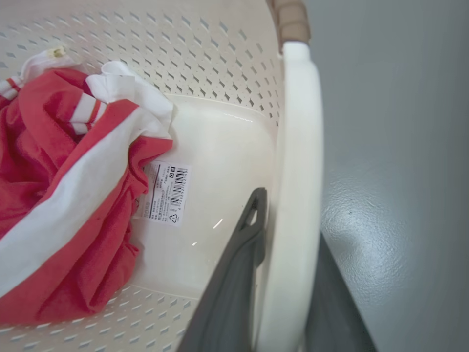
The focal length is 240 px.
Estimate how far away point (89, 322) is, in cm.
17.1
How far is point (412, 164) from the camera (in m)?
0.222
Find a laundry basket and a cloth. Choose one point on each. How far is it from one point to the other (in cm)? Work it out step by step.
Laundry basket: pixel (224, 60), depth ≈ 16.6 cm
Cloth: pixel (54, 150), depth ≈ 15.2 cm
Gap across the image ≈ 12.7 cm
Depth gap = 16.6 - 15.2 = 1.4 cm
Straight-line distance = √(gap across the image² + depth gap²) = √(12.7² + 1.4²) = 12.8 cm
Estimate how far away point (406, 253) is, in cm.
21.6
